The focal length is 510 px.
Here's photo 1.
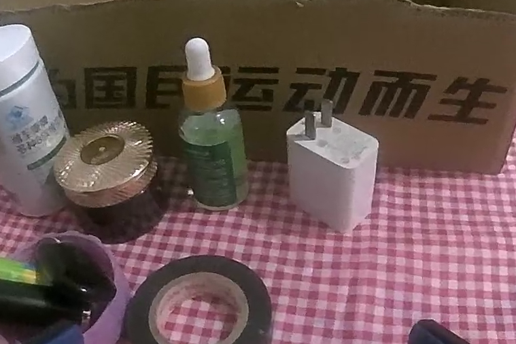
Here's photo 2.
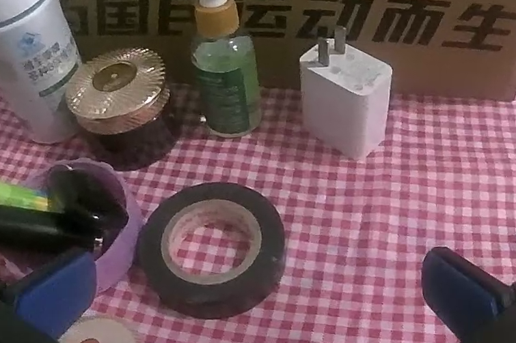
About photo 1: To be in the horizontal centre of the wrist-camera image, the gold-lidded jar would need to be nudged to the right.
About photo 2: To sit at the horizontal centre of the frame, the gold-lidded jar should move right.
